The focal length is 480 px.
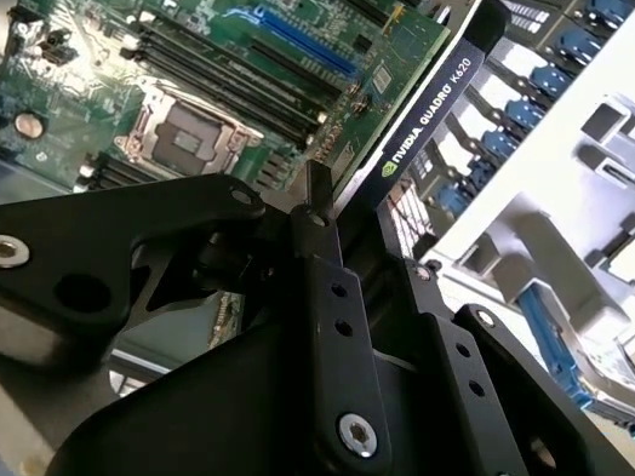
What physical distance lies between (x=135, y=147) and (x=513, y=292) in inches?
14.06

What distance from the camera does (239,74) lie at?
13.93 inches

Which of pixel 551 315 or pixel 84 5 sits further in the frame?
pixel 551 315

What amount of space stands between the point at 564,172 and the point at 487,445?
1.328ft

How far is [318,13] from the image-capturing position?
13.05 inches

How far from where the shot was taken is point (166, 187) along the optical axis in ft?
0.318

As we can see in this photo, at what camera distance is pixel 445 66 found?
0.394 ft

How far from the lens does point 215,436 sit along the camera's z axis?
0.207ft

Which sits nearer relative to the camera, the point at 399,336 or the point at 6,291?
the point at 6,291

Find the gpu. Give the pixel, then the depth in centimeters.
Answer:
(427, 98), 12.3 centimeters

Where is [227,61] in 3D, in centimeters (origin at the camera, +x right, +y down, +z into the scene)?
(-6.7, -13.1, 34.9)

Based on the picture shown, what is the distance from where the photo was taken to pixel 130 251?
0.255 feet

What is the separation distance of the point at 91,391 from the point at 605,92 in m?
0.235

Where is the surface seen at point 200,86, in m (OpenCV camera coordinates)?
(-0.088, -0.115, 0.358)

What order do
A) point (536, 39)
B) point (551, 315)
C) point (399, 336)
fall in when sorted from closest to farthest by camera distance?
point (399, 336) < point (536, 39) < point (551, 315)

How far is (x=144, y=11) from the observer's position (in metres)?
0.331

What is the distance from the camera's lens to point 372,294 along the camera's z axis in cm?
12.6

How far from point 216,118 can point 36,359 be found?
32.8 centimetres
